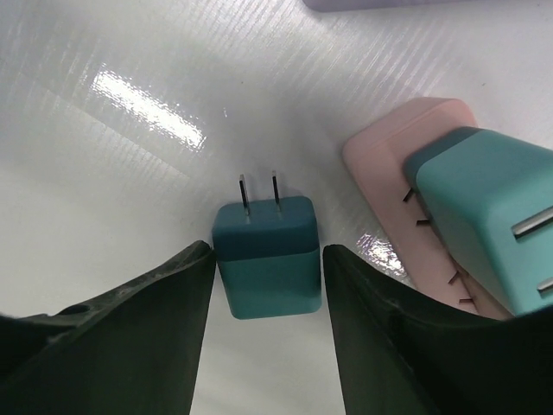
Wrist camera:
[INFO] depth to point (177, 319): 3.6 in.
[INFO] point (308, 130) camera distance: 5.4 in.
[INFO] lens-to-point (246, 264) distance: 5.1 in.
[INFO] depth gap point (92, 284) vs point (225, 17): 1.7 in.
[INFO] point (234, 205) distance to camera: 5.8 in.
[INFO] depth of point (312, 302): 5.4 in.
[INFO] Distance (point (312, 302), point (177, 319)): 2.5 in.
